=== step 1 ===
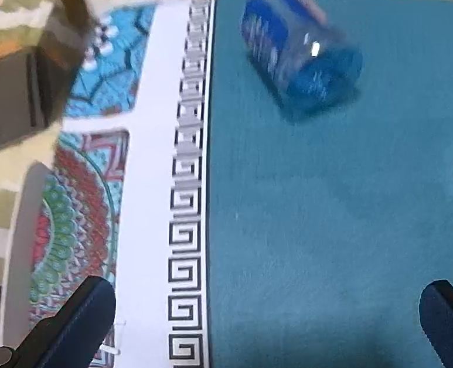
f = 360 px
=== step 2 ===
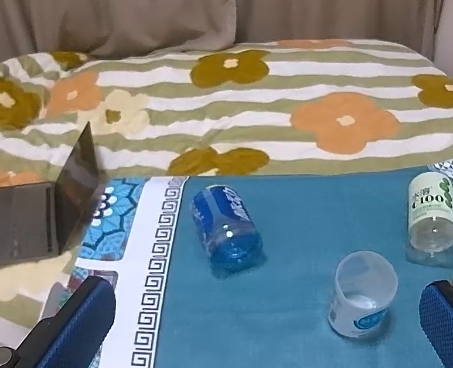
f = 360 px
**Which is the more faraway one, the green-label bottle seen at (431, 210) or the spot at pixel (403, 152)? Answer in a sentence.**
That's the spot at pixel (403, 152).

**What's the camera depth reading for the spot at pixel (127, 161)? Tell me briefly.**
Roughly 98.0 cm from the viewpoint.

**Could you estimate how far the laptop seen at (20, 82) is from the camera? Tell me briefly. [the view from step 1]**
Maybe 65.2 cm.

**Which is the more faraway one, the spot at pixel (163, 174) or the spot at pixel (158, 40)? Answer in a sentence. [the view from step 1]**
It's the spot at pixel (158, 40).

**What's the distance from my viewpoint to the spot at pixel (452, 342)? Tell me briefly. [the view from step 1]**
Roughly 7.6 cm from the viewpoint.

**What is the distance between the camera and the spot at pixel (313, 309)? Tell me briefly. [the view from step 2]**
About 37.8 cm.

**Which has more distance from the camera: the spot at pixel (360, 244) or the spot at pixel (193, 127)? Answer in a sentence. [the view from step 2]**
The spot at pixel (193, 127) sits farther back.

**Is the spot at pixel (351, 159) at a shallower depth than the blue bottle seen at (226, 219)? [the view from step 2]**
no

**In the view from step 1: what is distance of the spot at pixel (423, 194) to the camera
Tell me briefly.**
23.2 cm, roughly.

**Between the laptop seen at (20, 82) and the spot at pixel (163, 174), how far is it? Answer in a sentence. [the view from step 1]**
My estimate is 58.3 cm.

